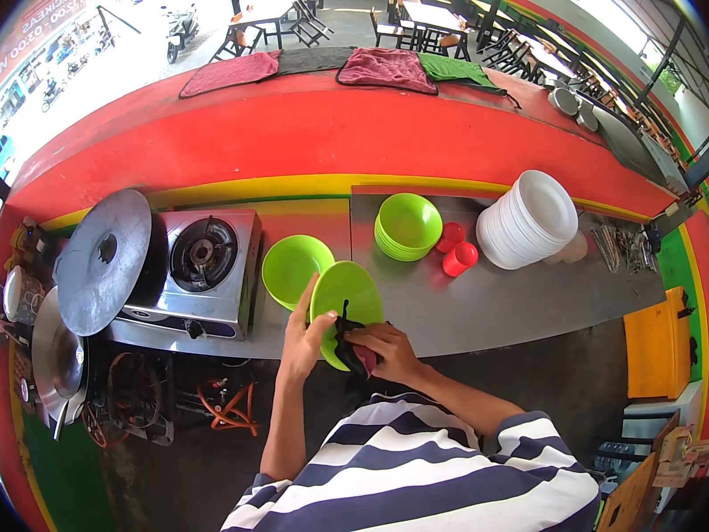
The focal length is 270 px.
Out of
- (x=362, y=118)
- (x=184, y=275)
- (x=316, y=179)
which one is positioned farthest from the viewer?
(x=316, y=179)

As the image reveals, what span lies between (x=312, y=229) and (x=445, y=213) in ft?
1.696

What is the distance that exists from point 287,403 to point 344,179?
639mm

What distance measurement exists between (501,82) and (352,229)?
70.5 centimetres

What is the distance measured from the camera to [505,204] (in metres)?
0.653

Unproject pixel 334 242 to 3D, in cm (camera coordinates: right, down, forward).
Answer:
(-6.3, -7.3, 83.9)

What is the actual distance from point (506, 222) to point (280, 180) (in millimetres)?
687

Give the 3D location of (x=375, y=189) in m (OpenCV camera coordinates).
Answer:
(0.065, -0.234, 0.808)

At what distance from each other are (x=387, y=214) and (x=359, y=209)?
0.580ft

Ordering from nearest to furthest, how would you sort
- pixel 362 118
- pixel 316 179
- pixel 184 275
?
pixel 362 118 → pixel 184 275 → pixel 316 179

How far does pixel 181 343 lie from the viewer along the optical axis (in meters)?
0.662

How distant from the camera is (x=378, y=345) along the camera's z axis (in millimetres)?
415

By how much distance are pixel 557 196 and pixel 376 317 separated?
2.018 ft

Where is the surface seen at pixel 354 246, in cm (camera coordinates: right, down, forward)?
(-0.1, -5.8, 82.4)

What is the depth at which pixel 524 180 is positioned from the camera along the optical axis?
59.3 cm

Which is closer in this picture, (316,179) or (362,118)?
(362,118)

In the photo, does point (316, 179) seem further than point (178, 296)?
Yes

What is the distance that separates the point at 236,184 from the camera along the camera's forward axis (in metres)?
0.821

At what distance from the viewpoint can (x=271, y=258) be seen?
61.6 centimetres

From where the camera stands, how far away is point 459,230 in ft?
2.463

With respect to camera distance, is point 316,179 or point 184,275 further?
point 316,179

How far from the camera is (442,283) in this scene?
848 mm

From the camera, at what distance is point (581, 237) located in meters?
0.780
